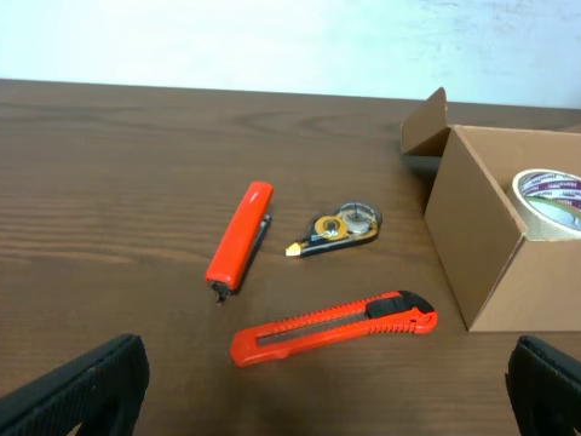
pixel 76,144 depth from viewpoint (millimeters)	454
camera range to pixel 479,414 (millimeters)	233
depth of pixel 58,411 (millimeters)	69
z offset pixel 233,99 from pixel 579,307 (millimeters)	309
pixel 567,310 vs pixel 55,376 farther	pixel 567,310
distance from pixel 76,144 to pixel 58,411 (millimeters)	446
